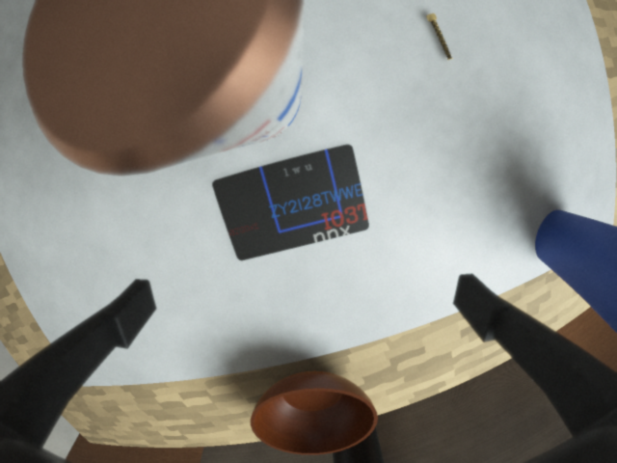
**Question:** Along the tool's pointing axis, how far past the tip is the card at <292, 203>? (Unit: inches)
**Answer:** I'd say 3.5 inches.

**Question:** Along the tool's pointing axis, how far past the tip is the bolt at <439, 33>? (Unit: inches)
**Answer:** I'd say 3.3 inches.

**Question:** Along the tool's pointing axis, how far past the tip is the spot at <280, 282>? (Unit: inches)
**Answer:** I'd say 3.6 inches.

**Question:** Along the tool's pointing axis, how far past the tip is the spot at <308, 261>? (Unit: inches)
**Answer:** I'd say 3.6 inches.

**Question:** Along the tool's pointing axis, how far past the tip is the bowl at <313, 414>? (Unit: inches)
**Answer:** I'd say 3.4 inches.

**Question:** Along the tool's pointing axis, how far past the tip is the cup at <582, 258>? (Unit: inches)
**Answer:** I'd say 1.4 inches.

